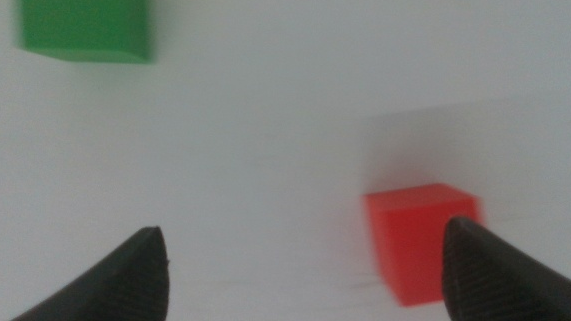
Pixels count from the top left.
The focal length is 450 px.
(1) From the camera's perspective, if the gripper moves sideways to knock the red cube at pixel (411,212) aside, is the gripper side farthest from the red cube at pixel (411,212) its right or left?
Solution: Left
(2) Seen from in front of a backlit sign showing this photo, does the red cube at pixel (411,212) appear to the left or right of the green cube at pixel (82,15)?
Solution: Right
(3) If the two vertical halves of the frame changed places, would the green cube at pixel (82,15) be found to the left of the centre line?
Solution: No
